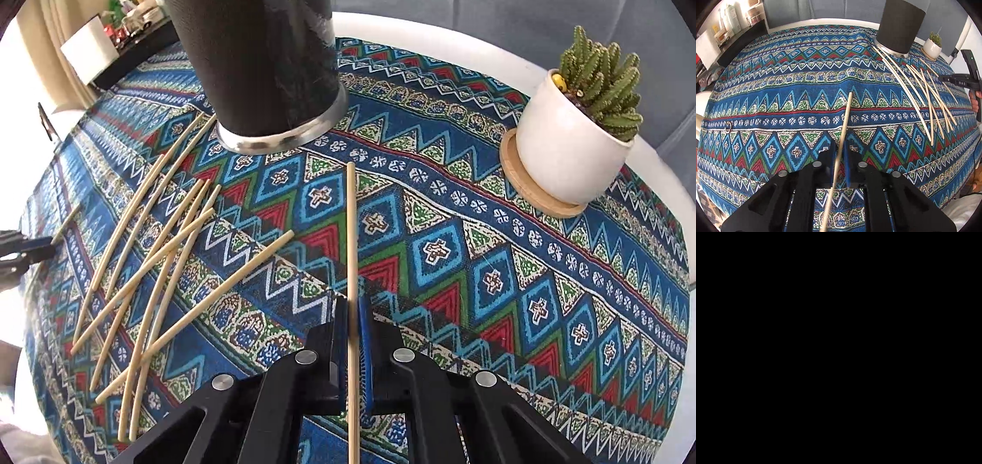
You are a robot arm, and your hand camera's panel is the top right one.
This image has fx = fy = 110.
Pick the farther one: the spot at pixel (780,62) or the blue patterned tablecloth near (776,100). spot at pixel (780,62)
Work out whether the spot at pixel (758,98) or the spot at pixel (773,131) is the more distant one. spot at pixel (758,98)
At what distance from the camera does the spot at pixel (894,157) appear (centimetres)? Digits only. 12.5
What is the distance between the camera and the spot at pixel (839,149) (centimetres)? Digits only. 12.3
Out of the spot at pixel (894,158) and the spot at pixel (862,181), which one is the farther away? spot at pixel (894,158)
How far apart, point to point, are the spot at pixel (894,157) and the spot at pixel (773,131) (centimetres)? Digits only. 16.8
